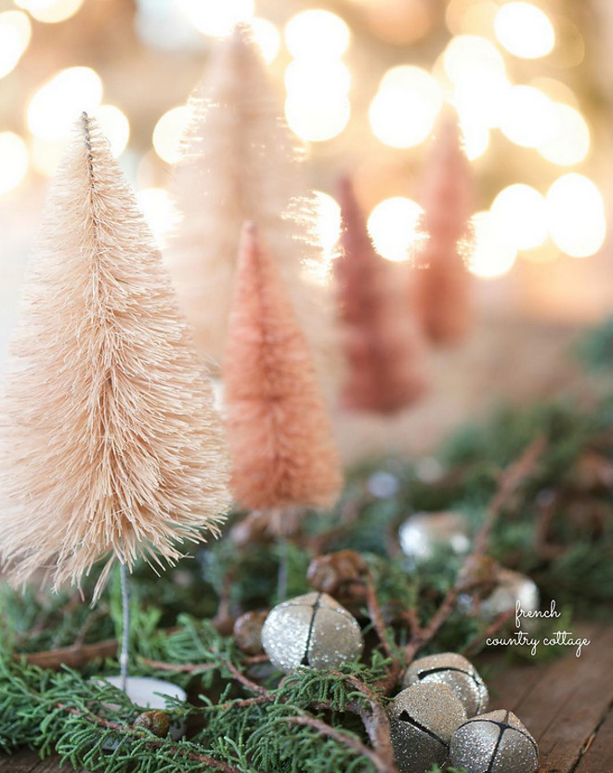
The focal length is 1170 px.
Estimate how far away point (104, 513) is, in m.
0.428
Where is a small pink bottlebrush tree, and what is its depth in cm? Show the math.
Pixel: (373, 321)
Edge pixels: (345, 178), (392, 412)
Apparent size = √((392 - 345)² + (412 - 178)²) = 239 px
Physical size ≈ 12.7 cm
Depth = focal length × physical size / apparent size = 1170 × 12.7 / 239 = 62.2 cm
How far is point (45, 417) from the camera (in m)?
0.428
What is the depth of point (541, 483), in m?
0.642
